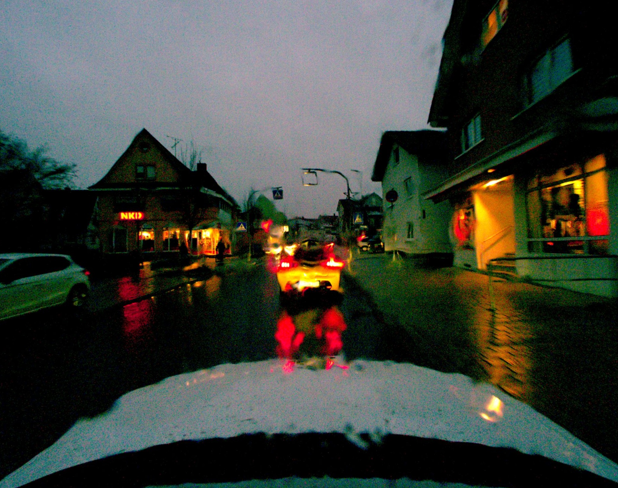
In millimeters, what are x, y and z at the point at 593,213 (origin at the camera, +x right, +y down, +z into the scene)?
(5986, -628, 6812)

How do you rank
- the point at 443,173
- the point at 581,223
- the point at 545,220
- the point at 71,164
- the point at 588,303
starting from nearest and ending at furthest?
1. the point at 588,303
2. the point at 581,223
3. the point at 545,220
4. the point at 71,164
5. the point at 443,173

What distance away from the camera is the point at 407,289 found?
9.21m

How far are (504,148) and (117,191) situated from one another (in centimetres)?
3357

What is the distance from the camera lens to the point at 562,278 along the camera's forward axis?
7.69 metres

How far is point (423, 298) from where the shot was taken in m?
7.68

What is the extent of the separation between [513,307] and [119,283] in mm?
13306

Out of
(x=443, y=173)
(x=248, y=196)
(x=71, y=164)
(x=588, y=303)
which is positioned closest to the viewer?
(x=588, y=303)

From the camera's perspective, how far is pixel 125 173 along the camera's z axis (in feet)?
104

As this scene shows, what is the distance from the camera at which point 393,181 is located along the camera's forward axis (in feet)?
78.7

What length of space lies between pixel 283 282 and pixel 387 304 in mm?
2660

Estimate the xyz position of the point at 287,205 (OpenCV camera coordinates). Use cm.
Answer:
(-357, -590, 5055)

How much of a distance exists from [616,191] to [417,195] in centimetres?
1314

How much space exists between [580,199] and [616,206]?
99cm

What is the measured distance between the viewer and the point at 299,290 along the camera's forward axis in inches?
324

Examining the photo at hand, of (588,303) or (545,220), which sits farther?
(545,220)

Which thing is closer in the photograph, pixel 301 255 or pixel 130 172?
pixel 301 255

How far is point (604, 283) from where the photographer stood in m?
6.54

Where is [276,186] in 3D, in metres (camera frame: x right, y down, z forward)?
(-2.68, -4.67, 26.26)

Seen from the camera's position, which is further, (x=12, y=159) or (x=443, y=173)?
(x=443, y=173)

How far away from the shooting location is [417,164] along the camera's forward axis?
1894 cm

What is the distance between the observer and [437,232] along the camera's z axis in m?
18.8

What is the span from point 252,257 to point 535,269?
2414 cm
